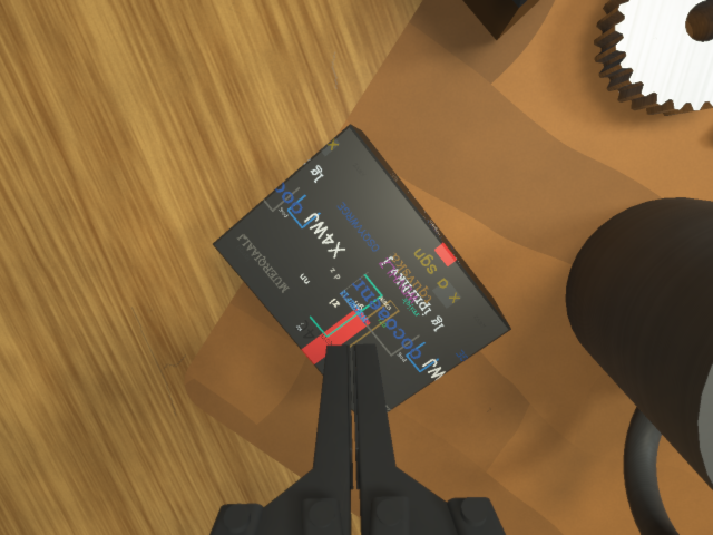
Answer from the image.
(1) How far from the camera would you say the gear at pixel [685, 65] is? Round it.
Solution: 15 cm
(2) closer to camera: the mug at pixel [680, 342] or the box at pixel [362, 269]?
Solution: the mug
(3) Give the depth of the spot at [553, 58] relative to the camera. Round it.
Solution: 17 cm
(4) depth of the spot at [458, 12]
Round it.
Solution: 17 cm
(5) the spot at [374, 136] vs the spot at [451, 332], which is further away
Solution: the spot at [374, 136]
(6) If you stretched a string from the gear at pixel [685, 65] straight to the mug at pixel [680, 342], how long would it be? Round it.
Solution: 9 cm
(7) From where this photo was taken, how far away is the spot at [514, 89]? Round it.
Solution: 17 cm
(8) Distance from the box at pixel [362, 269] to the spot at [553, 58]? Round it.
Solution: 10 cm
